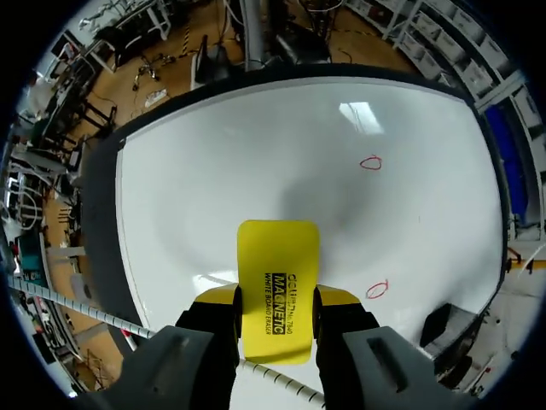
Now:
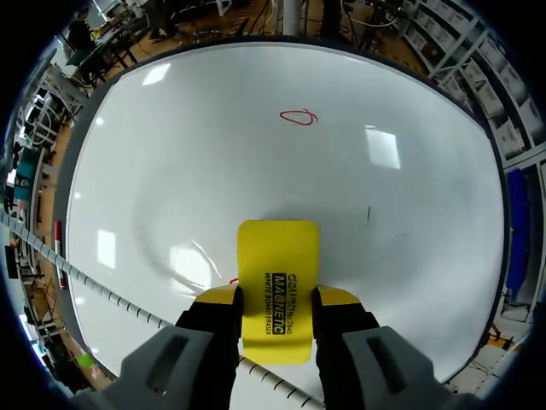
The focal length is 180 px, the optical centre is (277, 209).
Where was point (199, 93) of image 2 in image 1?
[277, 152]
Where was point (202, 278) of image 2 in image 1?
hidden
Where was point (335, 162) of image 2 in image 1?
[401, 191]
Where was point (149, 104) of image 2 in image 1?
[213, 171]
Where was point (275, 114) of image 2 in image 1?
[356, 165]
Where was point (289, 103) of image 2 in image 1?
[361, 152]
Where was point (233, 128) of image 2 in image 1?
[333, 186]
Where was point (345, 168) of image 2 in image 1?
[406, 193]
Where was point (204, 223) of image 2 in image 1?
[342, 264]
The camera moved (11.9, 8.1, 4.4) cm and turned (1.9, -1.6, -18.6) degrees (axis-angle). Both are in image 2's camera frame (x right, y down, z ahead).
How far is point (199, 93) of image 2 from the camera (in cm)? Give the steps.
Match in image 1: (277, 152)
Lens distortion: too large to triangulate
Depth ≈ 16.6 cm
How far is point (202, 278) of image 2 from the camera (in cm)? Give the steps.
Match in image 1: hidden, so can't triangulate
Depth ≈ 13.9 cm
